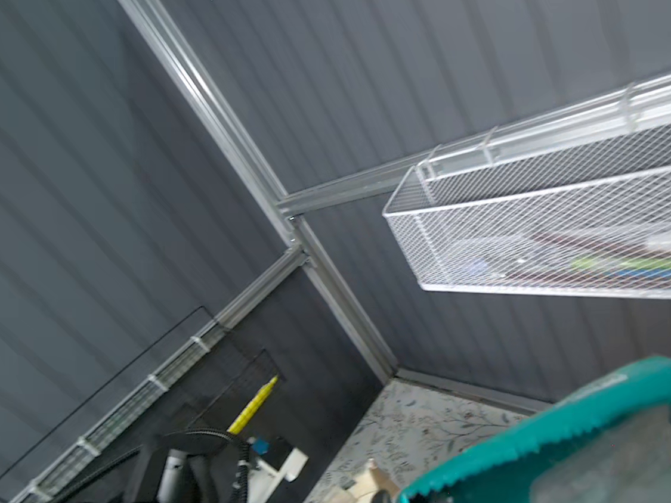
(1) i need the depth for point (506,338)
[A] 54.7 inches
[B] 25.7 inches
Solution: B
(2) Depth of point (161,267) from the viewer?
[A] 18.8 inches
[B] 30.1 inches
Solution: B
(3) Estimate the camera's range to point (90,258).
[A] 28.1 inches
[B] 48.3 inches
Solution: A
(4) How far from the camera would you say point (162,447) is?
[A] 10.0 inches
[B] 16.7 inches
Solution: B
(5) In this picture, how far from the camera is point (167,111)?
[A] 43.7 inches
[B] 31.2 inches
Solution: B
